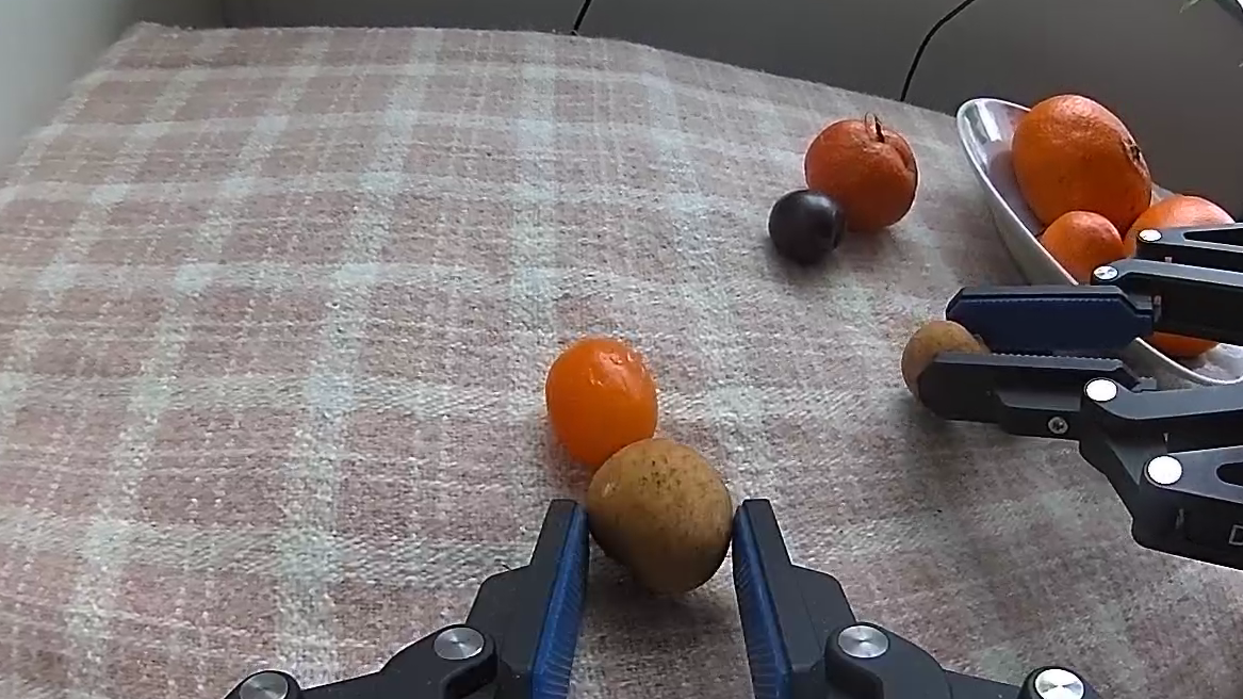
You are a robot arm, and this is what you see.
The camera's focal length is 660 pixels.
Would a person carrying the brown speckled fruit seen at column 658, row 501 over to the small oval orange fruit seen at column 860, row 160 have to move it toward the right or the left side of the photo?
right
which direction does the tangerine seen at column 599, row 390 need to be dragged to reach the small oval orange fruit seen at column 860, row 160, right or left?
right
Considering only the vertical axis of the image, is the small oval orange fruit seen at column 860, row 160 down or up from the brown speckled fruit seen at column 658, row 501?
up
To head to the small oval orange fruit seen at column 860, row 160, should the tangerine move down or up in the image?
up
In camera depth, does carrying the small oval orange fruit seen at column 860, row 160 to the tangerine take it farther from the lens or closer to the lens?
closer
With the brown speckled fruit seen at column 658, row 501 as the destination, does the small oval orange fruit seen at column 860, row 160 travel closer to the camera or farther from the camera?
closer
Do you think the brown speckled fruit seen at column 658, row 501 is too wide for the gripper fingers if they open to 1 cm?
yep
